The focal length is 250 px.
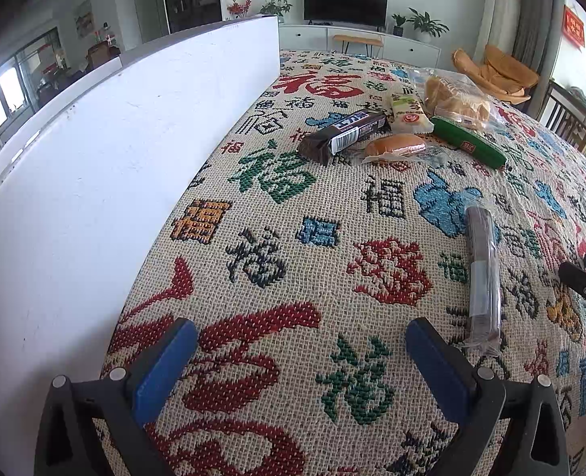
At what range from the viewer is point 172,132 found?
13.4 cm

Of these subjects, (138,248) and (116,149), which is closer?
(116,149)

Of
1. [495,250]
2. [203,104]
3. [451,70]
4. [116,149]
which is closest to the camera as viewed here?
[116,149]

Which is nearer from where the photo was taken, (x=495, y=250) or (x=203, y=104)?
(x=495, y=250)

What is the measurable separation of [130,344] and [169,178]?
4.08 inches

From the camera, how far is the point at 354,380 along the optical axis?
0.093 meters

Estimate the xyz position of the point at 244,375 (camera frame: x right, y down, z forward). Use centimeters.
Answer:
(-2.2, 6.0, 9.6)

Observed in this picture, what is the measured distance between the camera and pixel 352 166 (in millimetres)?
176

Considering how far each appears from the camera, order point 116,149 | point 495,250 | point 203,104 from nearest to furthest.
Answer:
1. point 116,149
2. point 495,250
3. point 203,104

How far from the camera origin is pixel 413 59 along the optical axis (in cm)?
183.3

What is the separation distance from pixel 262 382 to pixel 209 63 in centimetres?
20.7

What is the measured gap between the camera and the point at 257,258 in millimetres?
132

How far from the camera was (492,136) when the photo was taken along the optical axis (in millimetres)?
229

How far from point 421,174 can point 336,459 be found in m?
0.195

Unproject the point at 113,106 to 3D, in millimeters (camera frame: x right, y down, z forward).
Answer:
(-85, -63, 81)

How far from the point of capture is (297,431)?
0.264 ft

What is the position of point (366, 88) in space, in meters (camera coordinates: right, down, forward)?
(0.099, -0.209, 0.285)

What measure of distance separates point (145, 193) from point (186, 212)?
3.5 centimetres

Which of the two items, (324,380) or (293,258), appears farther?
(293,258)

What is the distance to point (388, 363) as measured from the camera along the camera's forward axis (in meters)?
0.096

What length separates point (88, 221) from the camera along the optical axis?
0.084 meters

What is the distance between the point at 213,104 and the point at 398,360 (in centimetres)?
21.2

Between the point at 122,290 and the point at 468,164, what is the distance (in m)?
0.289
